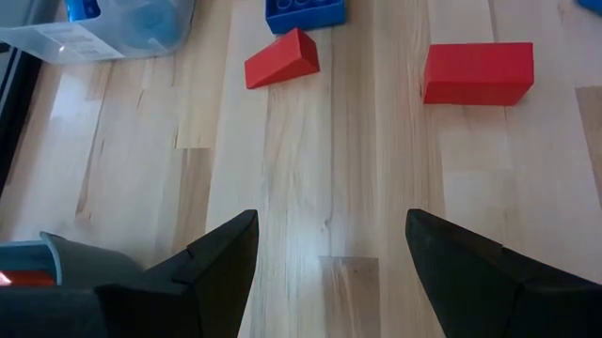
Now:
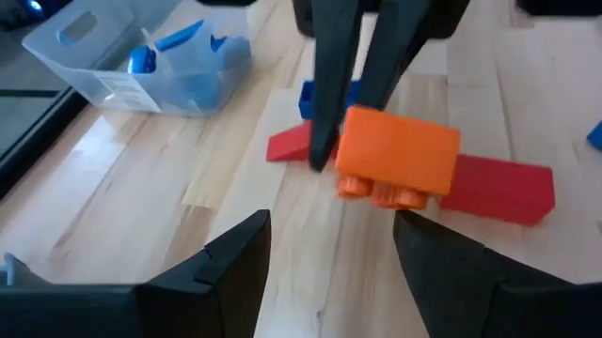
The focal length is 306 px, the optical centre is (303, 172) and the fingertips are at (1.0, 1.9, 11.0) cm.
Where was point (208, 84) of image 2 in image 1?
[163, 16]
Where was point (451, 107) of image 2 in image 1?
out of view
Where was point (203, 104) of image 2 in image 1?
[165, 40]
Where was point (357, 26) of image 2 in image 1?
out of view
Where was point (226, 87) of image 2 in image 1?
[183, 14]
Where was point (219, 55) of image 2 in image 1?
out of view
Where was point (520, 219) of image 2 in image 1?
[500, 101]
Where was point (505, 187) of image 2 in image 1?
[485, 72]
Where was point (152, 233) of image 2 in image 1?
[159, 183]
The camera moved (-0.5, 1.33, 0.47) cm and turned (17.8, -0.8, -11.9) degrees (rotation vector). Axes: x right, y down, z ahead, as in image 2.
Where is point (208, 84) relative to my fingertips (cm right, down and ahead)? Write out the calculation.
In image 1: (163, 16)
Lens distortion: small, but the parallax is too slight for a reliable depth
Estimated depth ~ 29.3 cm
Right of the camera = (x - centre x) * depth / focal length = (208 - 303) * 29.3 / 306 = -9.1 cm
Down from the camera = (y - centre y) * depth / focal length = (84 - 172) * 29.3 / 306 = -8.4 cm
Offset = (right, down, depth) - fingertips = (-9.1, -8.4, 29.3) - (1.0, 1.9, 11.0) = (-10.1, -10.3, 18.3) cm
Is that point where the fingertips would close? no
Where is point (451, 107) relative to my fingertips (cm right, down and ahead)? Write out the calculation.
In image 1: out of view, so can't triangulate
Estimated depth ~ 27.2 cm
Right of the camera = (x - centre x) * depth / focal length = (451 - 303) * 27.2 / 306 = 13.2 cm
Down from the camera = (y - centre y) * depth / focal length = (107 - 172) * 27.2 / 306 = -5.8 cm
Offset = (right, down, depth) - fingertips = (13.2, -5.8, 27.2) - (1.0, 1.9, 11.0) = (12.2, -7.7, 16.2) cm
Is that point where the fingertips would close? no
